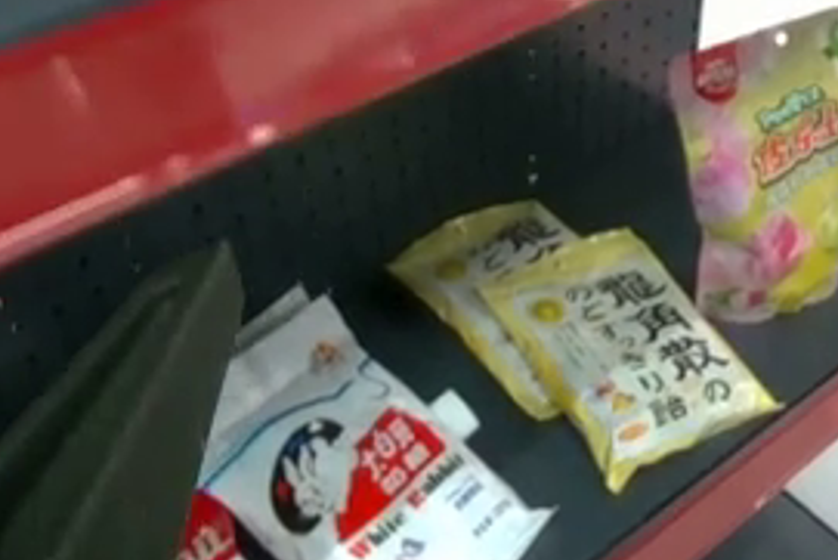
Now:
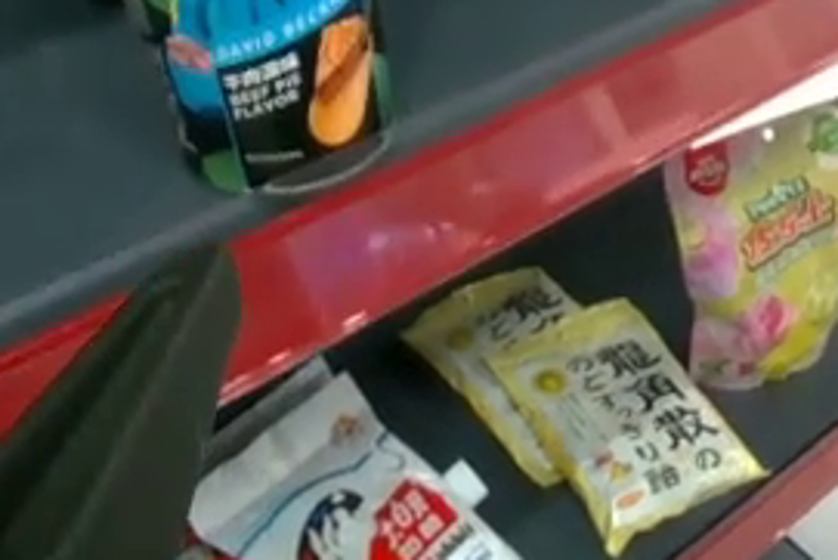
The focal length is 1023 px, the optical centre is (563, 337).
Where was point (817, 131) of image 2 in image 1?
[834, 36]
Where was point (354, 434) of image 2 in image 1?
[334, 362]
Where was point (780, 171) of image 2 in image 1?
[794, 79]
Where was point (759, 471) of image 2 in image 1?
[771, 404]
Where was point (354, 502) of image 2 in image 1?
[333, 431]
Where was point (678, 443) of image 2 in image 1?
[685, 374]
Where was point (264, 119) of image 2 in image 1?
out of view
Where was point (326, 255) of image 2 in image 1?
[270, 30]
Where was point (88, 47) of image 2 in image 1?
out of view
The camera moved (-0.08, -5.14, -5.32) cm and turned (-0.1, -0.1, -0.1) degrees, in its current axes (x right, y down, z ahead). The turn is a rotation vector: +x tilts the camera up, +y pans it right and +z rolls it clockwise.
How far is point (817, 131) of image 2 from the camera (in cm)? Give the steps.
In image 1: (834, 36)
Lens distortion: small
With the camera's turn undone = (834, 36) rotated by (0.1, 0.1, 0.1) degrees = (837, 34)
Shift in y = 34 − 131 = -97 px
Pixels from centre = 34 − 337 = -303 px
Depth = (focal length × move down − pixels from centre × move ahead) / shift = (1023 × (-5.14) − (-303) × (-5.32)) / (-97) = (-5258.22 − 1611.96) / (-97) = -6870.18 / (-97) = 70.8 cm
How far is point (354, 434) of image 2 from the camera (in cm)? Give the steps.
In image 1: (334, 362)
Lens distortion: small
With the camera's turn undone = (334, 362) rotated by (0.1, 0.1, 0.1) degrees = (336, 360)
Shift in y = 360 − 434 = -74 px
Pixels from centre = 360 − 337 = 23 px
Depth = (focal length × move down − pixels from centre × move ahead) / shift = (1023 × (-5.14) − 23 × (-5.32)) / (-74) = (-5258.22 − (-122.36)) / (-74) = -5135.86 / (-74) = 69.4 cm
